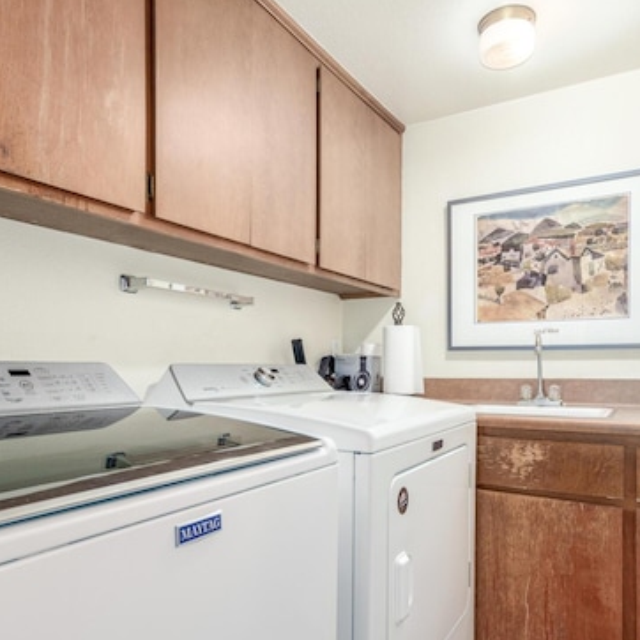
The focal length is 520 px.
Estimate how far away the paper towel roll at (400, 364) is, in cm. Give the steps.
Opposite edges: (401, 324), (403, 394)
Real size ≈ 31.0 cm
Size in the image = √((403 - 401)² + (394 - 324)²) = 70 px
Distance from the camera = focal length × real size / size in the image = 520 × 31.0 / 70 = 230.3 cm
